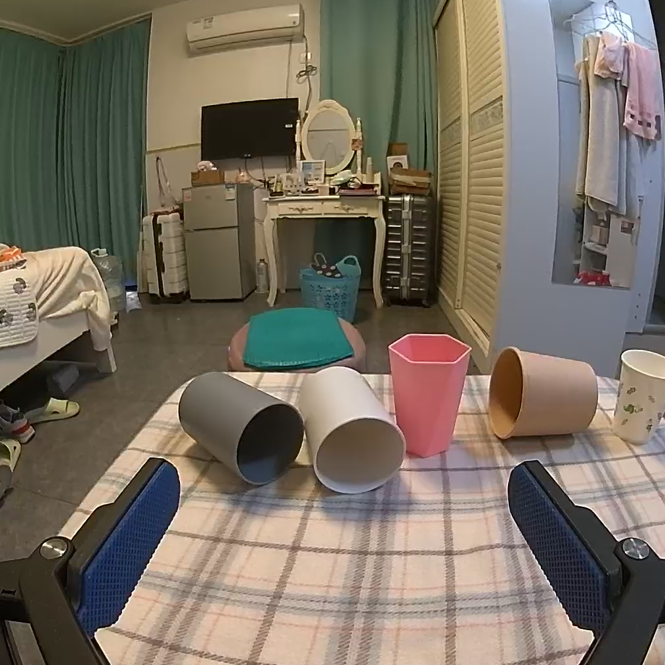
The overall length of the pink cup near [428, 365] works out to 10.9 centimeters.
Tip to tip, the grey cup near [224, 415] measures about 11.3 centimeters.
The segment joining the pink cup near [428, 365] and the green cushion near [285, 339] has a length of 46.3 centimeters.
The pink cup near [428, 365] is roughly 5.6 centimeters across.
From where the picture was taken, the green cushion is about 73.9 centimeters away.
